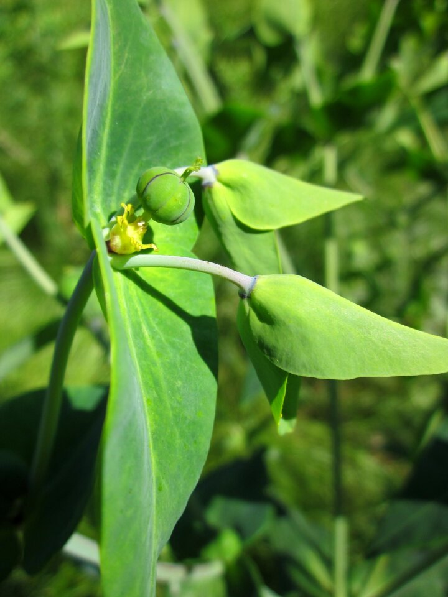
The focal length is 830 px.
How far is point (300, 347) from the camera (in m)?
0.142
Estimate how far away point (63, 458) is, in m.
0.198
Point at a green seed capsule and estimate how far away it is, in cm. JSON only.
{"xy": [165, 195], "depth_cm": 14.5}
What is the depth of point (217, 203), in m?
0.165
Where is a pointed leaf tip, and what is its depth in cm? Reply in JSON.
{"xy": [272, 196], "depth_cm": 16.4}
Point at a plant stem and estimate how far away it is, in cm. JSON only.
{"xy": [58, 376], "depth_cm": 15.8}
